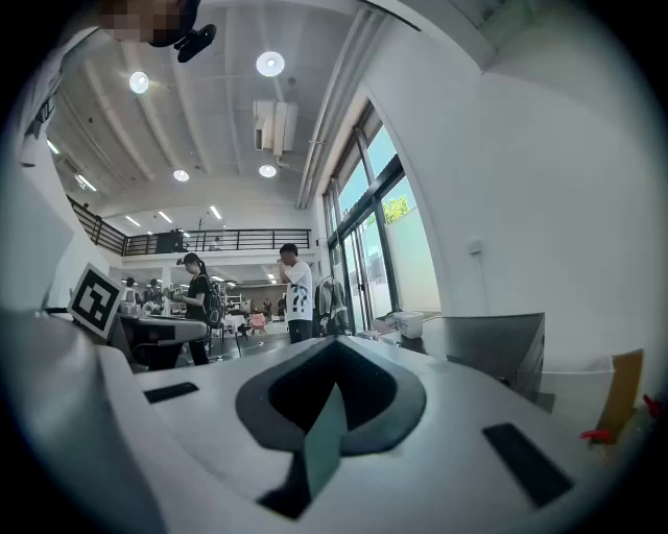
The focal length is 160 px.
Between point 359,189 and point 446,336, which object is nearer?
point 446,336

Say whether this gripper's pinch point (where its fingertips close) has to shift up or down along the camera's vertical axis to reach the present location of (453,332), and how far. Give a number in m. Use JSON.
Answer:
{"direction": "down", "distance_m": 0.217}

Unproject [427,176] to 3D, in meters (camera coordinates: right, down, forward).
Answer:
(0.760, -0.726, 1.136)

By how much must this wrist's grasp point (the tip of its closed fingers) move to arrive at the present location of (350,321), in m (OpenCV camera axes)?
(0.279, 1.313, 3.317)

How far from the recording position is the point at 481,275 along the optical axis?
2.645 feet

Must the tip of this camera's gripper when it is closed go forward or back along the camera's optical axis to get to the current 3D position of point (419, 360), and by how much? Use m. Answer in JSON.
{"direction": "back", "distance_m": 0.042}

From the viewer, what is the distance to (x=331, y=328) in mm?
3269

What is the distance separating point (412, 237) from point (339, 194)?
2.741 meters

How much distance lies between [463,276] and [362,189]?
2.336 meters

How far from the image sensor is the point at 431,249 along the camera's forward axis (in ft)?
3.906

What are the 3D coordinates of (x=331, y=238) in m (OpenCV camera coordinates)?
(-0.186, -0.645, 4.254)

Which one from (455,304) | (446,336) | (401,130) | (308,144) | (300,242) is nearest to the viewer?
(446,336)

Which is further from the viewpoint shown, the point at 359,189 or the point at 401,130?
the point at 359,189

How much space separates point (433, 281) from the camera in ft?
4.832

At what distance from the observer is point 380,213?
2.236 metres

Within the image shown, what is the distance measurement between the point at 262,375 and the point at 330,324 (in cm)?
350.1

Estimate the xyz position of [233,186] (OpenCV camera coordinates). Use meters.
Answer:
(-3.456, -2.496, 4.309)

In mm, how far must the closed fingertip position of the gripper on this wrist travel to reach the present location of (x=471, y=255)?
1193

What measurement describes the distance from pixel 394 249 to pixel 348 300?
6.118 feet

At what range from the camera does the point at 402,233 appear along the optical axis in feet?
6.173

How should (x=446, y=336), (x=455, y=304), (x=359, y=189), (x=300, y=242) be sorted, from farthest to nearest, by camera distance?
1. (x=300, y=242)
2. (x=359, y=189)
3. (x=455, y=304)
4. (x=446, y=336)

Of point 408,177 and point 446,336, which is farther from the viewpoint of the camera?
point 408,177

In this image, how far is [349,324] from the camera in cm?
343.8

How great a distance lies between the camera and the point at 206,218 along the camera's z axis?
397.3 centimetres

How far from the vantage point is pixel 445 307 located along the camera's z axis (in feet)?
3.537

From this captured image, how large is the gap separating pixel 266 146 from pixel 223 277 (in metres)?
4.213

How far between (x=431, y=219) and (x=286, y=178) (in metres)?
5.030
